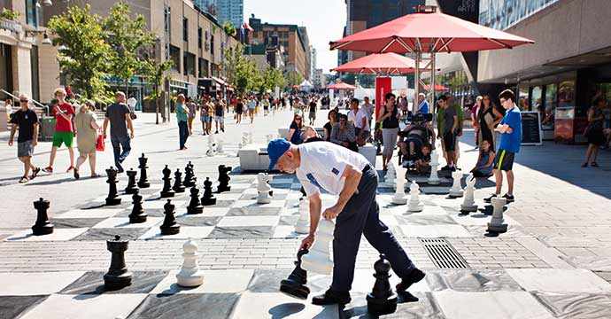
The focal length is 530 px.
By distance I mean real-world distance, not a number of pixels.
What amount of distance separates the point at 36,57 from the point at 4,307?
40381 millimetres

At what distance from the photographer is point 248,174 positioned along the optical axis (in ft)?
41.4

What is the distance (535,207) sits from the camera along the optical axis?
8.62 metres

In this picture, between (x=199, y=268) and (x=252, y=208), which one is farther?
(x=252, y=208)

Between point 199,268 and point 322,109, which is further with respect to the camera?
point 322,109

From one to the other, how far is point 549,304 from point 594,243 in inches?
96.1

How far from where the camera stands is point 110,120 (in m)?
12.2

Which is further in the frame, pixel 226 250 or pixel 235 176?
pixel 235 176

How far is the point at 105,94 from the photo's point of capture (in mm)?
27469

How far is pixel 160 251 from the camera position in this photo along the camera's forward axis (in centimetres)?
623

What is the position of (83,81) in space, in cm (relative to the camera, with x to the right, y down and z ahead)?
(-1024, -358, 2461)

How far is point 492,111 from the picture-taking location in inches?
451

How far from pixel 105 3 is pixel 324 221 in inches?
2182

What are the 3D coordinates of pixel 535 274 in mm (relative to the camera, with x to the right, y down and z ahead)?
(2292, 1144, 5316)

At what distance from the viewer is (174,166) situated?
13.9m

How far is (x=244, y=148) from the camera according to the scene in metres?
13.1

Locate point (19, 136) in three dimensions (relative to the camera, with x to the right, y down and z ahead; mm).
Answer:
(-6079, -481, 11344)

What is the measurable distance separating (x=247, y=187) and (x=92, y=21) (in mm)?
18991

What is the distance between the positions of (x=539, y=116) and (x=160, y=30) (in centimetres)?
4419

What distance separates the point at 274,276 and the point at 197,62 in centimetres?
7313

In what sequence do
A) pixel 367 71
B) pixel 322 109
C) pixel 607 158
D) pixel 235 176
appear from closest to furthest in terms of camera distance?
pixel 235 176, pixel 607 158, pixel 367 71, pixel 322 109

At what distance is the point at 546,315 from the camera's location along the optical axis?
14.1 ft

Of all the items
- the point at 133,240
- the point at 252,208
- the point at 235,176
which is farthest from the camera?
the point at 235,176
